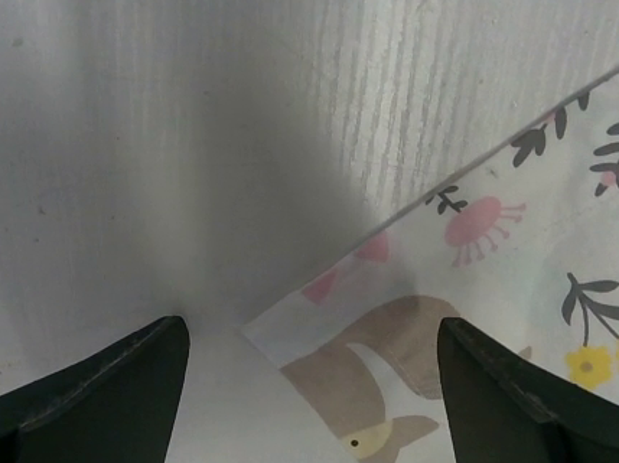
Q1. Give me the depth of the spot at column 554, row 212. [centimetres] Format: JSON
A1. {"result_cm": 15.6}

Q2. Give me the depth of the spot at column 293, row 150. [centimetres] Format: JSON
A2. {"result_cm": 13.4}

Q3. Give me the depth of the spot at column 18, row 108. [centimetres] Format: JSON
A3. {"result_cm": 11.9}

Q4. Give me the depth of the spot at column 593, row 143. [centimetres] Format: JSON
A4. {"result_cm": 15.0}

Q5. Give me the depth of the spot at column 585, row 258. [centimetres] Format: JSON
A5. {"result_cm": 16.5}

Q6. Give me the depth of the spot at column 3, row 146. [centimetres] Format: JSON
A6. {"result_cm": 12.1}

